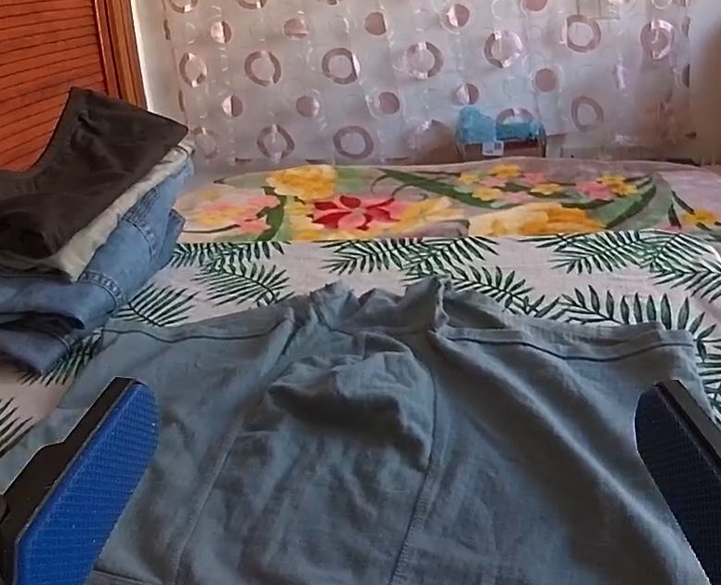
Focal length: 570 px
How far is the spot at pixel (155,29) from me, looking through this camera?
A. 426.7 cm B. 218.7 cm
B
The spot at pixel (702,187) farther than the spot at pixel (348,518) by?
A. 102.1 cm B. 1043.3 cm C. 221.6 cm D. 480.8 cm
A
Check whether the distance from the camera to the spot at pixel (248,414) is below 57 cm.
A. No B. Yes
B
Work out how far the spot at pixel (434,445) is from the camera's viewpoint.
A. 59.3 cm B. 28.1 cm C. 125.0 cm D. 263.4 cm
B
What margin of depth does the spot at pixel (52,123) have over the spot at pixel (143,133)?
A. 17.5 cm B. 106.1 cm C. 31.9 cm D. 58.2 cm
D
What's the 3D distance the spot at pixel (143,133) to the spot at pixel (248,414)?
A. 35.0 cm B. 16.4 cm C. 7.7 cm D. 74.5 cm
A
